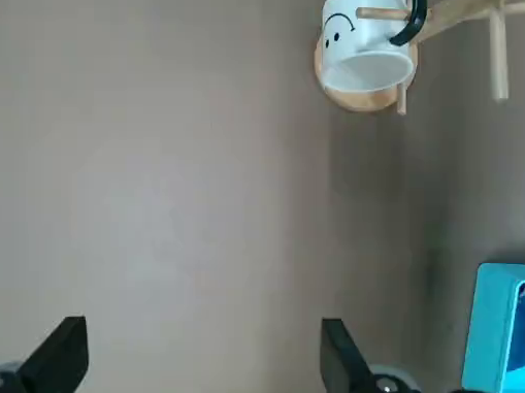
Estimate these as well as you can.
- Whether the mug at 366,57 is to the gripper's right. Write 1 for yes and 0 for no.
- 1
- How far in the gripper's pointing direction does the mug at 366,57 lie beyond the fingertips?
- 27.5 centimetres
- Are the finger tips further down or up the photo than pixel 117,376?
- up
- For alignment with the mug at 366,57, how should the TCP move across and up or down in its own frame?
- right: 14.5 centimetres / up: 15.8 centimetres
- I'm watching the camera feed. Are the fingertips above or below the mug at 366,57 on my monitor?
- below
